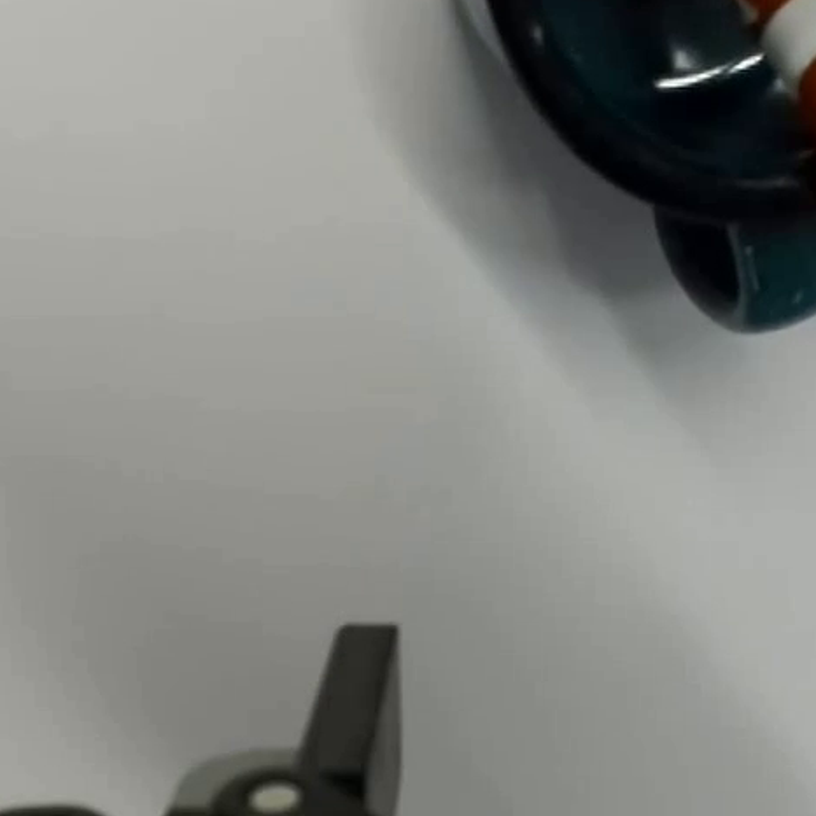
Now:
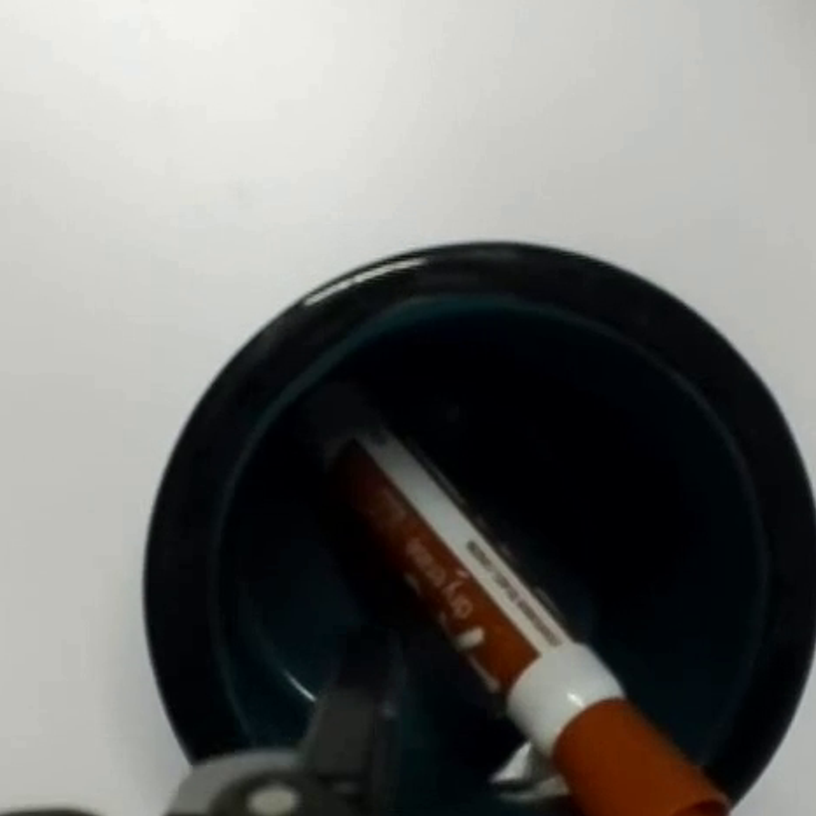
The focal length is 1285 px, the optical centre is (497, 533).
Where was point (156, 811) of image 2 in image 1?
[387, 140]
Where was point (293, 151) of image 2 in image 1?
out of view
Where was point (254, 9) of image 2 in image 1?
out of view
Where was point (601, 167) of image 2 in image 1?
out of view
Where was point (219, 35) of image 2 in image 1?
out of view
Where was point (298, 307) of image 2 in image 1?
out of view
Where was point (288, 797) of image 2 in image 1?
on the gripper
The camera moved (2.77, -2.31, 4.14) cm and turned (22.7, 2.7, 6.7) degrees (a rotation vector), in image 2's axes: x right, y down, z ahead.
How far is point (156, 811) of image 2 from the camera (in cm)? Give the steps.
Same point in image 1: (387, 140)
Lens distortion: small
Without the rotation = (387, 140) rotated by (-22.7, -2.7, -6.7) degrees = (316, 678)
Parallax in x = 316 − 156 = 160 px
Pixels from centre = 316 − 497 = -181 px
Depth = (focal length × move right − pixels from centre × move ahead) / parallax = (1285 × 2.77 − (-181) × 4.14) / 160 = (3559.45 − (-749.34)) / 160 = 4308.79 / 160 = 26.9 cm
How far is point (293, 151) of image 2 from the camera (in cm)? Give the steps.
Same point in image 1: out of view, so can't triangulate
Depth ≈ 27.0 cm
